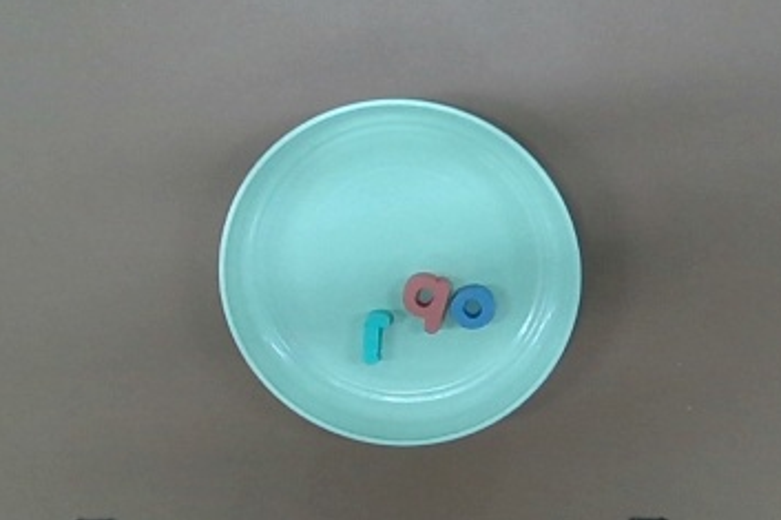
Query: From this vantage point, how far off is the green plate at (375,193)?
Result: The green plate at (375,193) sits about 48 cm away.
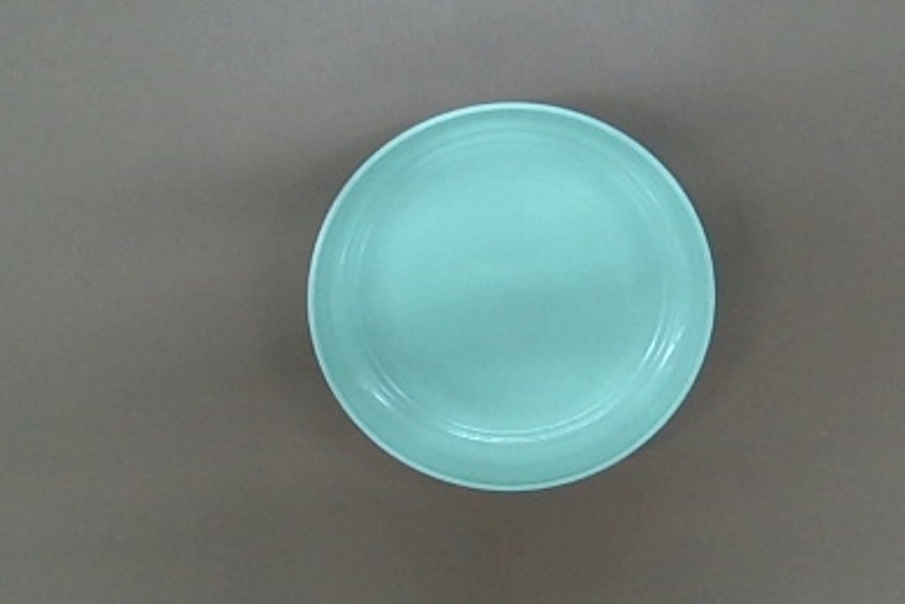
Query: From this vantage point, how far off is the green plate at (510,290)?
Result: The green plate at (510,290) sits about 45 cm away.
